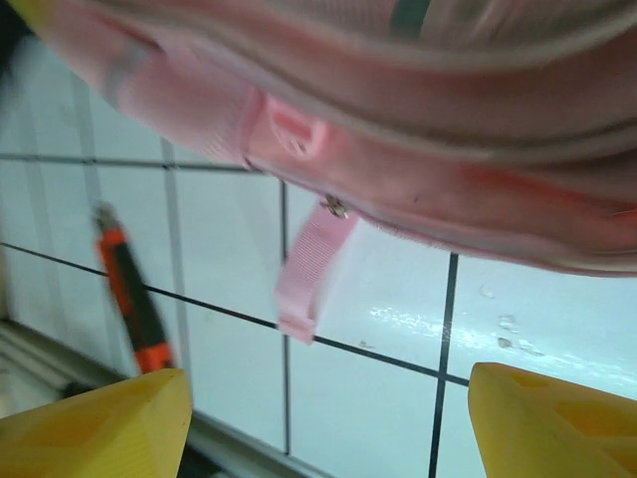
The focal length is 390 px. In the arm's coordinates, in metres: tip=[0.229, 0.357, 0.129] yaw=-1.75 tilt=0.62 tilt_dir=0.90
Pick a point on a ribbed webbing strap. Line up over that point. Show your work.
Ribbed webbing strap: at (310, 270)
Going straight down, the gripper lands at: (452, 274)
Gap right in the image ~ -0.081 m
Gap up in the image ~ -0.008 m
Image right, in the arm's axes = (cos(yaw), sin(yaw)) = (cos(-1.75), sin(-1.75)) = (-0.178, -0.984)
Image up, in the arm's axes = (-sin(yaw), cos(yaw)) = (0.984, -0.178)
Move = gap right * image right + gap up * image up = -0.081 * (-0.178, -0.984) + (-0.008) * (0.984, -0.178) = (0.007, 0.081) m
New position = tip + move = (0.229, 0.357) + (0.007, 0.081) = (0.236, 0.438) m
Length of the move = sqrt(0.007**2 + 0.081**2) = 0.081 m
Lined up before the move (within 0.02 m)? 0.081 >= 0.02, so no
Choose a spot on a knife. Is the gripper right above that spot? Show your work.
Knife: at (130, 289)
Going straight down, the gripper lands at: (452, 274)
Gap right in the image ~ -0.247 m
Gap up in the image ~ -0.042 m
Image right, in the arm's axes = (cos(yaw), sin(yaw)) = (cos(-1.75), sin(-1.75)) = (-0.178, -0.984)
Image up, in the arm's axes = (-sin(yaw), cos(yaw)) = (0.984, -0.178)
Move = gap right * image right + gap up * image up = -0.247 * (-0.178, -0.984) + (-0.042) * (0.984, -0.178) = (0.003, 0.251) m
New position = tip + move = (0.229, 0.357) + (0.003, 0.251) = (0.232, 0.608) m
Length of the move = sqrt(0.003**2 + 0.251**2) = 0.251 m
Lined up (within 0.02 m)? 0.251 >= 0.02, so no
